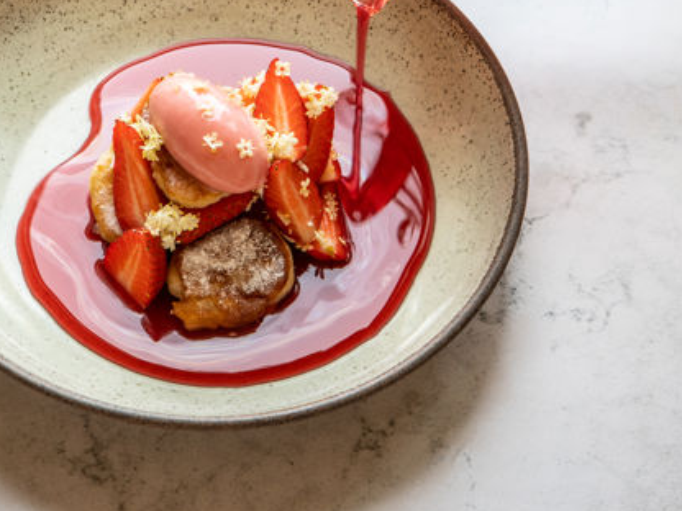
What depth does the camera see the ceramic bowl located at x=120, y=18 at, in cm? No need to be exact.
around 70 centimeters

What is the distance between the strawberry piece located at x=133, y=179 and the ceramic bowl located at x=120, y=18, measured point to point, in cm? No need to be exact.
around 9 centimeters

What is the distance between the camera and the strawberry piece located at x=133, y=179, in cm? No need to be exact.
around 63 centimeters

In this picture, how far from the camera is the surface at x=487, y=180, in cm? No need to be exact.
around 63 centimeters

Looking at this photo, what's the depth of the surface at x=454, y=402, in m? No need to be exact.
around 0.62 meters

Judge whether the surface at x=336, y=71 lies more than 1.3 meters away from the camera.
no

